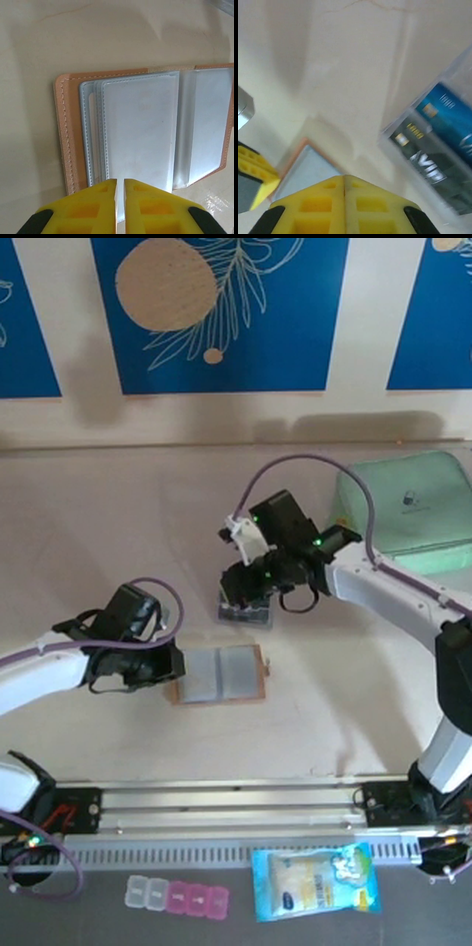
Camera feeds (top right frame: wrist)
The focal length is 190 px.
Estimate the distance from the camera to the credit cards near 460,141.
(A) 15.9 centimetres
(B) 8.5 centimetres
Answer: (A)
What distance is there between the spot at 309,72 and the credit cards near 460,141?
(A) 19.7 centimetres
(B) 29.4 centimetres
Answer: (A)
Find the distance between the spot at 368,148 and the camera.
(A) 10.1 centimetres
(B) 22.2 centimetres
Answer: (B)
